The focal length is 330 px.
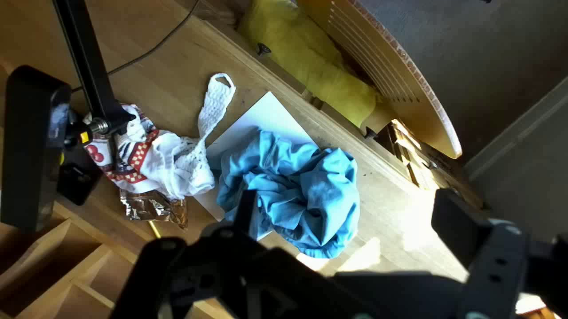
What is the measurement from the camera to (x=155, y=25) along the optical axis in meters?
0.561

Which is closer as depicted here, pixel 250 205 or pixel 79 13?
pixel 250 205

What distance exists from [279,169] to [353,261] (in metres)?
0.271

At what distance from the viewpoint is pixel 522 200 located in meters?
1.013

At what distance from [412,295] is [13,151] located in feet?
1.094

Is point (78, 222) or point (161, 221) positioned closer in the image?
point (78, 222)

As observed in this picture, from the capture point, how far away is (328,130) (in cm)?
56.7

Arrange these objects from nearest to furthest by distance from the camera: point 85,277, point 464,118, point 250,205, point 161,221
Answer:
point 250,205 → point 85,277 → point 161,221 → point 464,118

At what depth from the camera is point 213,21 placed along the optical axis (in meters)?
0.591

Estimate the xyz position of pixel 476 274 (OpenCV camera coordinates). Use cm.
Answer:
(5.1, 3.0, 8.8)

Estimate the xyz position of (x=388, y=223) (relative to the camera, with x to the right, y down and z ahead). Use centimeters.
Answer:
(19.3, 11.7, 61.6)

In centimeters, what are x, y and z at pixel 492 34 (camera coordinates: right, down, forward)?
(75.4, -46.5, 119.0)

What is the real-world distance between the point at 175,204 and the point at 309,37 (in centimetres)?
48.5

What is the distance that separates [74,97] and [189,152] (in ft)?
0.839

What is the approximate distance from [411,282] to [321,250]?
0.454m

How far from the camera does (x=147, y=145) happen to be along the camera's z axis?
2.005 feet

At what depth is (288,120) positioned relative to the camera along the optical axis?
0.572 m

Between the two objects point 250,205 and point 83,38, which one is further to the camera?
point 83,38

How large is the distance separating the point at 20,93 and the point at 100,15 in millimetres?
396

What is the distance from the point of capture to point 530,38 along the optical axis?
116.9 centimetres

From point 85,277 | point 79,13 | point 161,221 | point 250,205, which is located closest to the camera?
point 250,205

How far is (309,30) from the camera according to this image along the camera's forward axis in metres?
0.771

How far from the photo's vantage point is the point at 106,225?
2.424 ft
